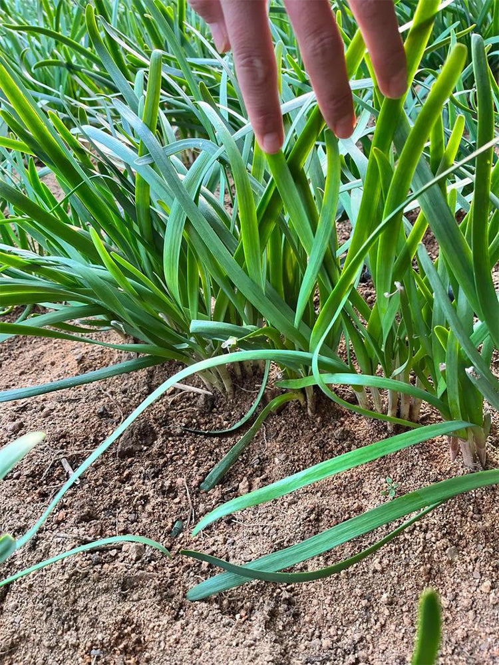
The camera sees the twig on soil near 190,506 at a depth of 45 centimetres.
End to end, the twig on soil near 190,506 spans about 3 centimetres.
